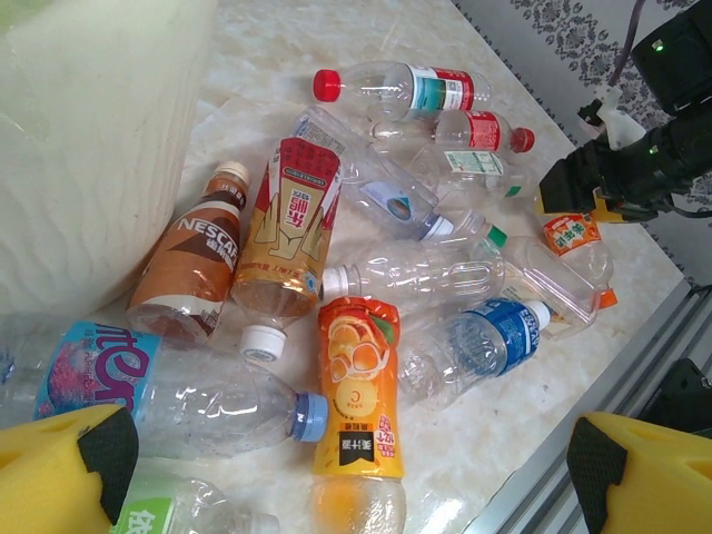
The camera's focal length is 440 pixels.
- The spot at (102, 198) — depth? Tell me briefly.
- Roughly 196 millimetres from the viewpoint.
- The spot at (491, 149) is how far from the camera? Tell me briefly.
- Roughly 500 millimetres from the viewpoint.
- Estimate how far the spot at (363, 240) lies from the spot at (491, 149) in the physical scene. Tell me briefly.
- It comes to 199 millimetres.
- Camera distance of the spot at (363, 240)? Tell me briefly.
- Approximately 428 millimetres.
